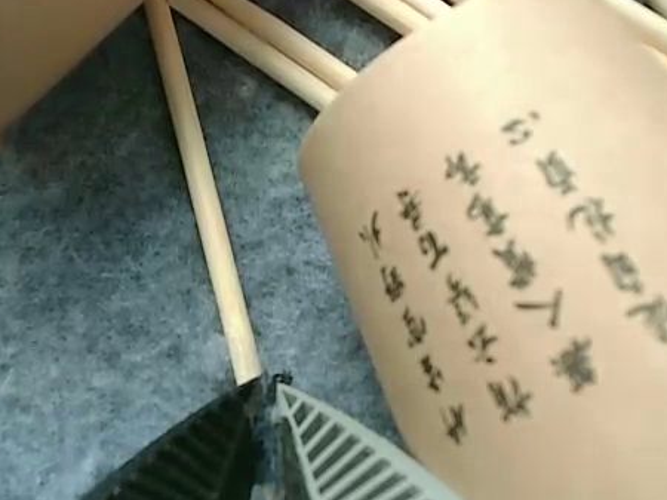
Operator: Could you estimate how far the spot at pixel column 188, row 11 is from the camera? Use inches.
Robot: 5.8 in
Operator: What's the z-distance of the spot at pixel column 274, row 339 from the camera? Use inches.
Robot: 5.4 in
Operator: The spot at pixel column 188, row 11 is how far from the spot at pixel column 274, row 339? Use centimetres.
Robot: 7.3 cm
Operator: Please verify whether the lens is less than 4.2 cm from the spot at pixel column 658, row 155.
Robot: no
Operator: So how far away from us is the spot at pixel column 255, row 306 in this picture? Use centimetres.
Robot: 13.8 cm
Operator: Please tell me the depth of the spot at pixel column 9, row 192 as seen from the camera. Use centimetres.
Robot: 14.4 cm
